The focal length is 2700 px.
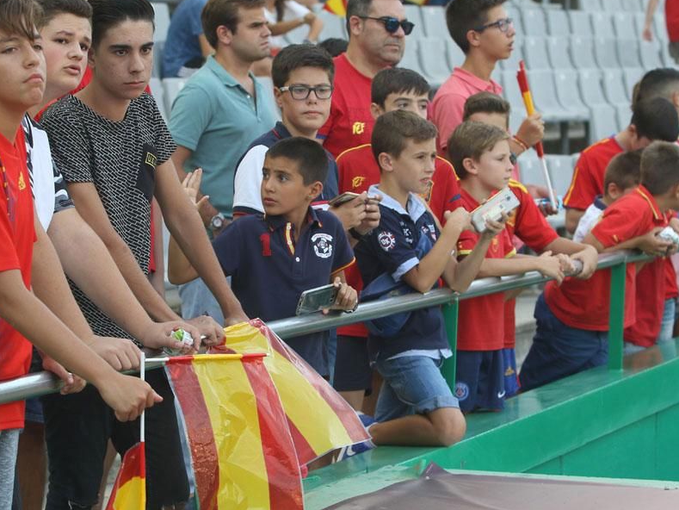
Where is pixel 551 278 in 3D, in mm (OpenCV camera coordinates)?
(714, 80, 9131)

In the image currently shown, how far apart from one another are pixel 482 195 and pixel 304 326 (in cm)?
284

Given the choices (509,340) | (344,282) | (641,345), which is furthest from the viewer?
(641,345)

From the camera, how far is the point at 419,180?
8412 mm

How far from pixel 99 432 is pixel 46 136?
37.6 inches

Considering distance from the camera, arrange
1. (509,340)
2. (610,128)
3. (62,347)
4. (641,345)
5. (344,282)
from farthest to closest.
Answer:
(610,128) > (641,345) > (509,340) > (344,282) > (62,347)

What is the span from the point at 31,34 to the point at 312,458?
139cm

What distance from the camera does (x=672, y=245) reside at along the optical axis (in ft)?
35.1

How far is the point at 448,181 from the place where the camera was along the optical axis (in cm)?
930

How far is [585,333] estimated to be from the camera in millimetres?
10889

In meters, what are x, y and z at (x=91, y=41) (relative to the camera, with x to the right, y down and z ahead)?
(-0.62, -0.54, 6.79)

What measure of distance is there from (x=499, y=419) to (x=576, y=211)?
140 inches

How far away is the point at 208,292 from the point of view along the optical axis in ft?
27.8

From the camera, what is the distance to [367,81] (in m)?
10.3

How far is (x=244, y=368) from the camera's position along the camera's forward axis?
6.14 meters

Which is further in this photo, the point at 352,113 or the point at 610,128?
the point at 610,128

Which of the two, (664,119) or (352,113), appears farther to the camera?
(664,119)

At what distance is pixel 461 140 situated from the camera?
373 inches

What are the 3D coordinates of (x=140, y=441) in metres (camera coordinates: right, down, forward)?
(-0.39, 0.37, 5.32)

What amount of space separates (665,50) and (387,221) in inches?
846

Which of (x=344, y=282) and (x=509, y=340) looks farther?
(x=509, y=340)

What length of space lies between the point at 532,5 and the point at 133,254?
74.5 ft

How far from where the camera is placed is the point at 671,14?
28002 millimetres
